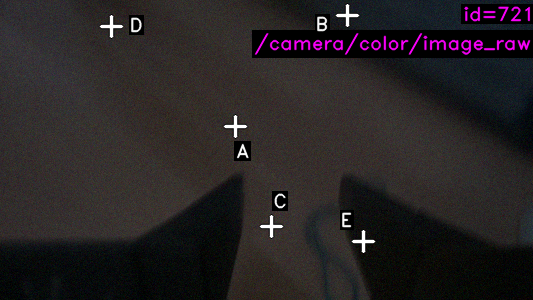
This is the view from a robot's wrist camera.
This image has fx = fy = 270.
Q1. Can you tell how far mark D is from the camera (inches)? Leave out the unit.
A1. 13.5

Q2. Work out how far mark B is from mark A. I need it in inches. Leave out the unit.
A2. 9.4

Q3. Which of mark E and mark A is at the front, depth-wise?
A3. mark E

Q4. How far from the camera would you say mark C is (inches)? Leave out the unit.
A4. 9.4

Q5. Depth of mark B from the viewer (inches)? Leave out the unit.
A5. 14.9

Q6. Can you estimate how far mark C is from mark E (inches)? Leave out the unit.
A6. 6.2

